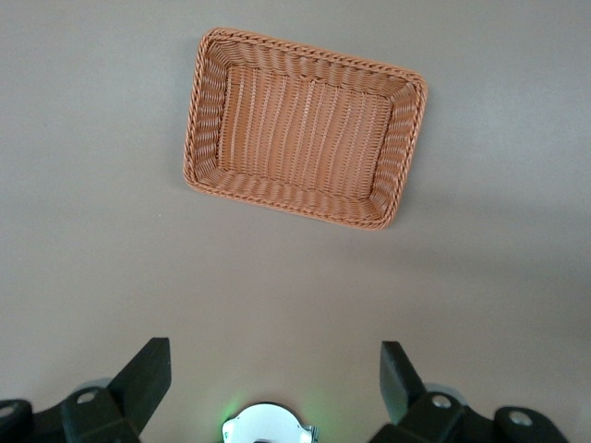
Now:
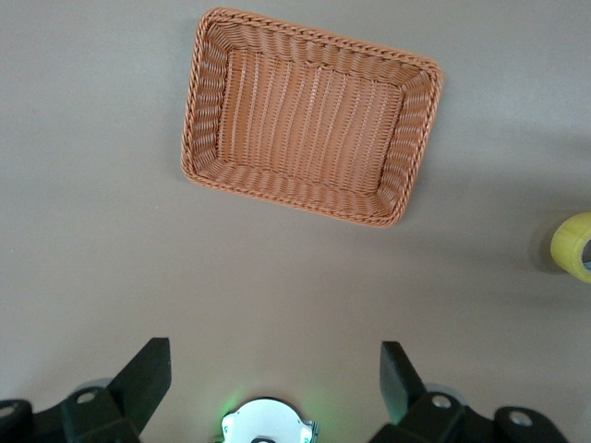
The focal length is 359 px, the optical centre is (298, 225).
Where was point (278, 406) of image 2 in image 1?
[278, 411]
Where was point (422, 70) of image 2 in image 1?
[408, 82]
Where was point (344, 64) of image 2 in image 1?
[336, 77]
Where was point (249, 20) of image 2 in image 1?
[247, 38]
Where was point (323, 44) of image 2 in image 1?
[315, 59]
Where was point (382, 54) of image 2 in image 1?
[370, 68]
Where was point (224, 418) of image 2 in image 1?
[225, 424]
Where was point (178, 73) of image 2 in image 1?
[181, 88]
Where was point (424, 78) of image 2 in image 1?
[410, 90]
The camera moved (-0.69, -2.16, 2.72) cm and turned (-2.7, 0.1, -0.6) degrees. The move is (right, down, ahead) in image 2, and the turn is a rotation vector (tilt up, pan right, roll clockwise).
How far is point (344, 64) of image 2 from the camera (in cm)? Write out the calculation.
Match in image 1: (336, 77)
Lens distortion: small
Without the rotation = (336, 77) rotated by (2.7, -0.1, 0.6) degrees = (338, 57)
Parallax in y = 57 - 64 = -7 px, too small to triangulate
Estimated depth ≈ 51.8 cm
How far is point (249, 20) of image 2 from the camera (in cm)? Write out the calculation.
Match in image 1: (247, 38)
Lens distortion: small
Without the rotation = (247, 38) rotated by (2.7, -0.1, 0.6) degrees = (247, 15)
Parallax in y = 15 - 20 = -5 px, too small to triangulate
Estimated depth ≈ 47.6 cm
